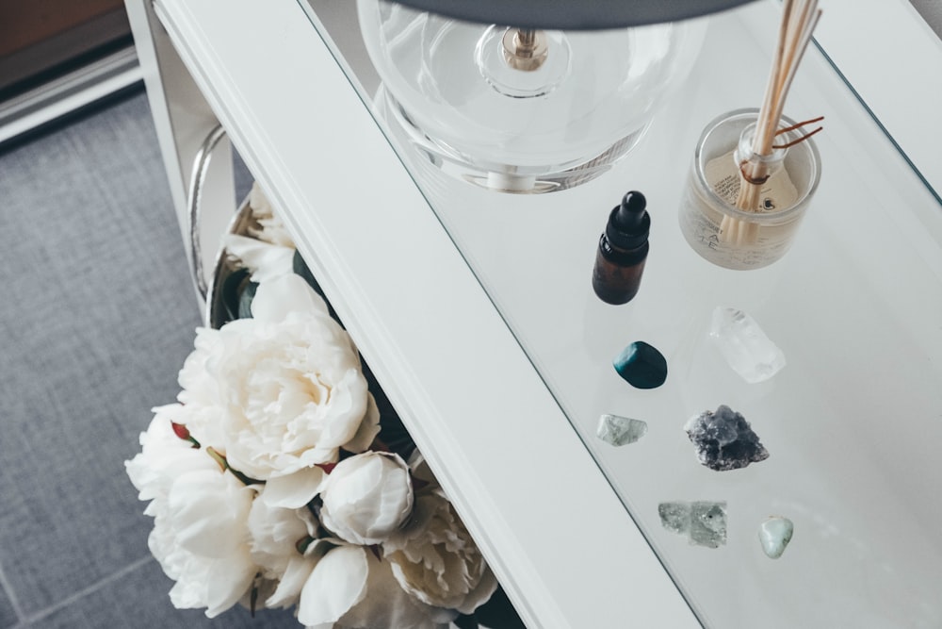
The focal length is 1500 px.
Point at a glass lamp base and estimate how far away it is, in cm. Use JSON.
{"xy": [497, 171], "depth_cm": 80.0}
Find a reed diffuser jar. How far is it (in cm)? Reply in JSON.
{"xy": [723, 191], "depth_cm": 76.7}
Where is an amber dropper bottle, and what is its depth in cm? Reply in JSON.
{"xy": [623, 251], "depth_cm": 76.9}
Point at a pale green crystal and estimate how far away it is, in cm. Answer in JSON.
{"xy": [696, 521], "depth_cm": 75.1}
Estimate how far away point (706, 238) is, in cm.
78.8
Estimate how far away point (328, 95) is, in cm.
82.2
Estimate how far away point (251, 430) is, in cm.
83.0
